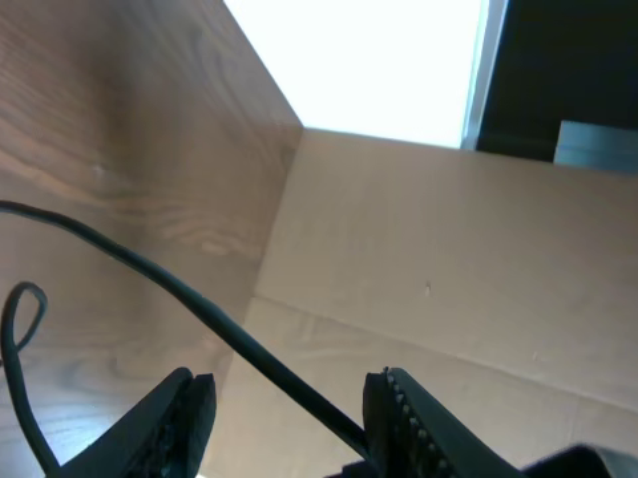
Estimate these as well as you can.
1. Estimate the distance from the camera to point (408, 56).
I'd estimate 668 mm.
2. does point (414, 126) sit further than 1400 mm away from the lens
True or false?
False.
3. Is the camera closer to point (339, 311) than to point (19, 67)? True or false?
False.
